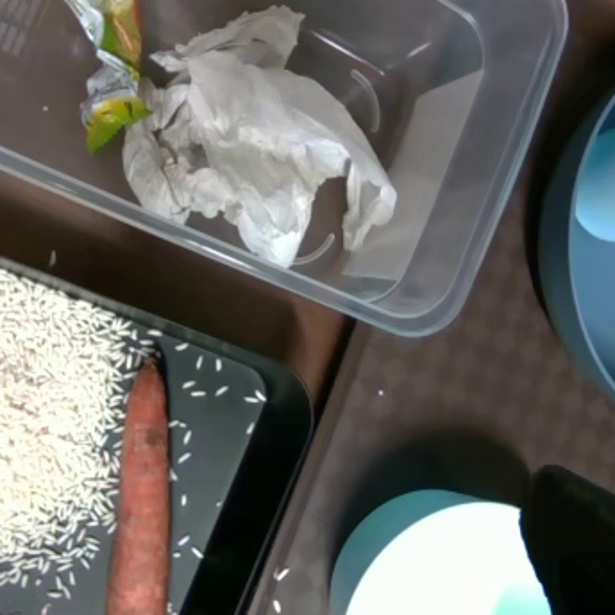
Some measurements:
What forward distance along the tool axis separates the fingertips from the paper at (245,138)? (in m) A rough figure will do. About 0.15 m
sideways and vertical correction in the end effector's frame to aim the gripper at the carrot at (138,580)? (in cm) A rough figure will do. 5 cm to the left / 14 cm down
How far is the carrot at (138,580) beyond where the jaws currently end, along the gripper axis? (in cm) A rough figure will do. About 9 cm
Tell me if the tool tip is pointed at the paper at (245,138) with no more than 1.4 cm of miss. No
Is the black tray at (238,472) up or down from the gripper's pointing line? Down
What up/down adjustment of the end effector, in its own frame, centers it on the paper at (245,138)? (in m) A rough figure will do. 0.03 m up
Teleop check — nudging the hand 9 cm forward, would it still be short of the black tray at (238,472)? Yes
